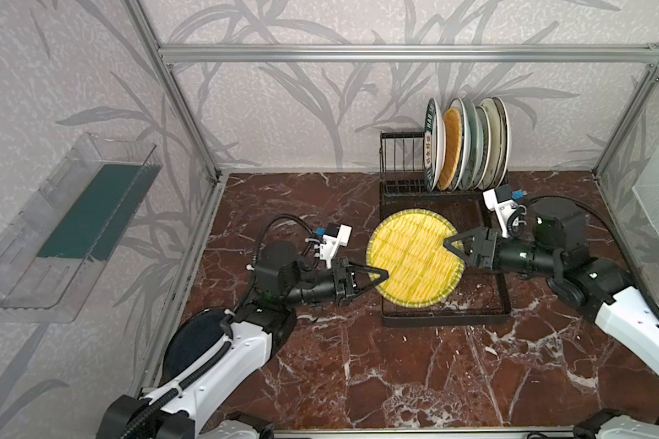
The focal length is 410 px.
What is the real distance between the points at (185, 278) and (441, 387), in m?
0.69
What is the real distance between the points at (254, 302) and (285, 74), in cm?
61.7
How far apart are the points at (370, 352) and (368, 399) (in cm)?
9.9
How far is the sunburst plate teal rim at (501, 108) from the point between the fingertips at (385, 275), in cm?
40.3
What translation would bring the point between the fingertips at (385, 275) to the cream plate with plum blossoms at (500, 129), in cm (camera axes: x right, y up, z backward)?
22.5, 27.6, -4.9
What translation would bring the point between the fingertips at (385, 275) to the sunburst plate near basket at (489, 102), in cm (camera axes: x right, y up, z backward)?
21.7, 34.3, -10.5
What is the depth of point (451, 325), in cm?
93.7
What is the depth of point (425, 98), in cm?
110.4
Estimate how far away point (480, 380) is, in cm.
85.8
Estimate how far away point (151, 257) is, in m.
0.98
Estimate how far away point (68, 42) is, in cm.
73.0
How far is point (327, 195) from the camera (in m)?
1.20
